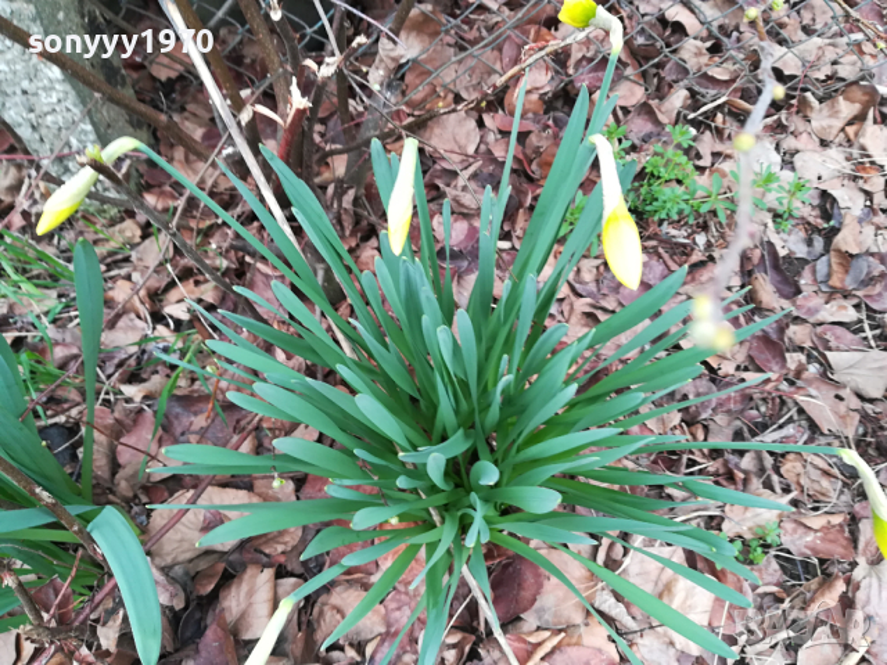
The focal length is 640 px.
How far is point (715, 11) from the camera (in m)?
0.788
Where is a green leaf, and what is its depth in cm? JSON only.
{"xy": [88, 341], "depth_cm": 48.8}
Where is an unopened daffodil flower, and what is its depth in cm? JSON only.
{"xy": [617, 220], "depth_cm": 29.8}
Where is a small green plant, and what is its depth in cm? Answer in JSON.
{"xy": [697, 198], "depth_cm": 70.3}
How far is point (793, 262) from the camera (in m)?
0.702
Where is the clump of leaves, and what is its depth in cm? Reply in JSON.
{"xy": [757, 543], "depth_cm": 56.8}
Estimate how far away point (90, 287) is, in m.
0.476
